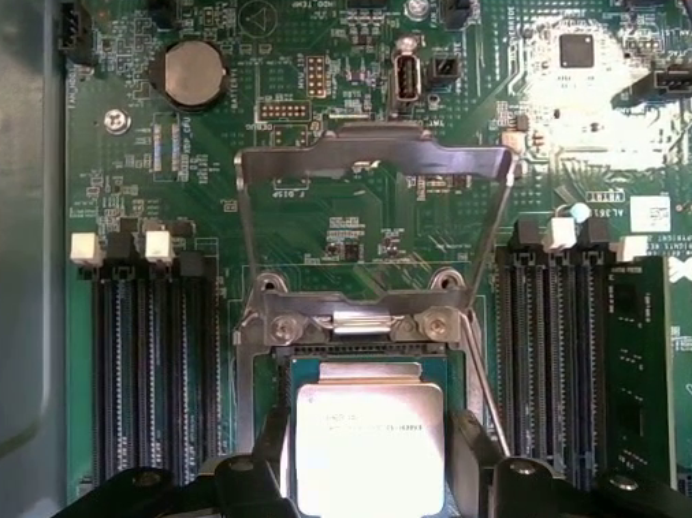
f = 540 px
Where along the depth axis is the surface at (457, 85), counting from the camera in inches? roughly 6.8 inches
I'm wondering how far the surface at (222, 416) is from the open socket located at (352, 321). Answer in inches. roughly 2.0 inches
If I'm looking through this camera, how far away is the surface at (286, 263) in inches? roughly 6.6 inches
How far off is the open socket located at (352, 321) from whoever took this picture in inches? roughly 6.4 inches
Compare the depth of the surface at (11, 38) and the surface at (131, 152). Which is farther? the surface at (131, 152)
How far off is the surface at (216, 438) from whoever took this picture in inches? roughly 6.5 inches
What distance separates the surface at (538, 472) from the camera in inches? roughly 4.1 inches
